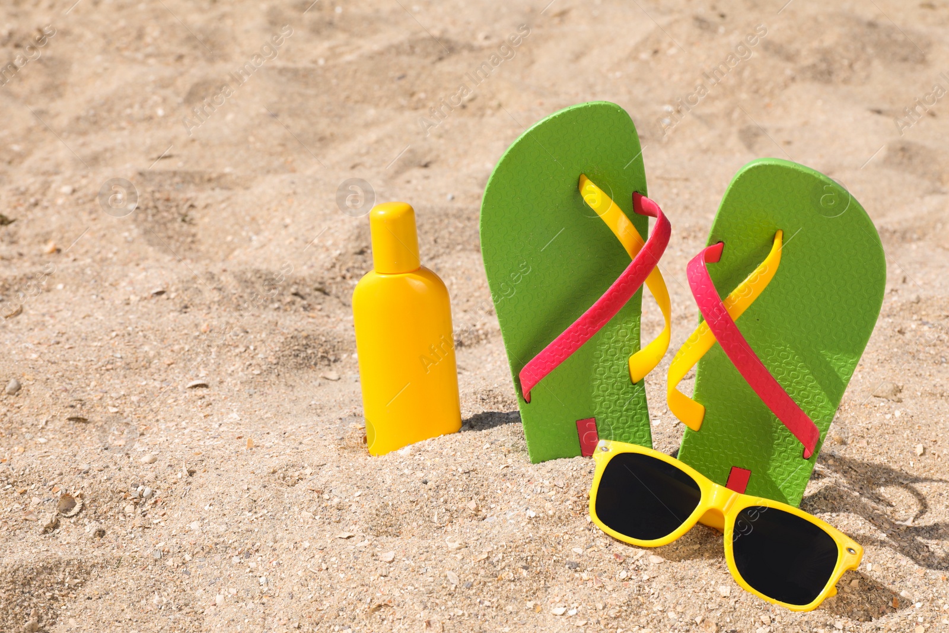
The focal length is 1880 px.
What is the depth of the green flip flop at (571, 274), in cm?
101.3
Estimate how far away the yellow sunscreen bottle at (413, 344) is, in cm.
103.8
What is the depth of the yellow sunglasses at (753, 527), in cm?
95.7
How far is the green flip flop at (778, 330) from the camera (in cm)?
98.3
